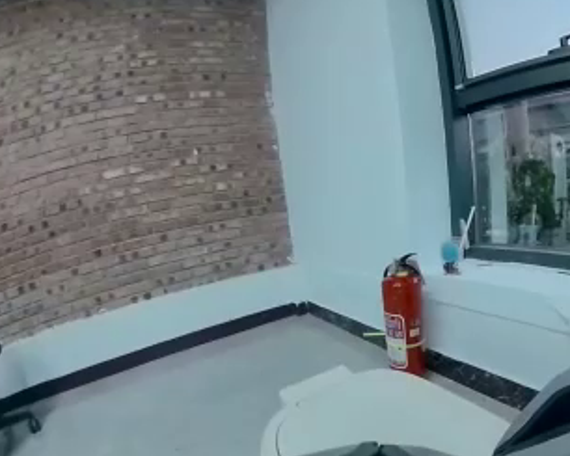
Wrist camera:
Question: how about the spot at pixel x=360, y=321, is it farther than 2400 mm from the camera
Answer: No.

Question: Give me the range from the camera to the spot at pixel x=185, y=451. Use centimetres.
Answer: 75.3 cm or so.

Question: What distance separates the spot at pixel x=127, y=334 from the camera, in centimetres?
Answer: The camera is 161.3 cm from the spot at pixel x=127, y=334.

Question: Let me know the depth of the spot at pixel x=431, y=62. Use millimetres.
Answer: It's 1006 mm away.

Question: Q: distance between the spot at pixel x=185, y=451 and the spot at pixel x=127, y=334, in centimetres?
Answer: About 105.3 cm.

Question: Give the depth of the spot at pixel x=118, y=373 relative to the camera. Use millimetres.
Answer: Roughly 1545 mm.

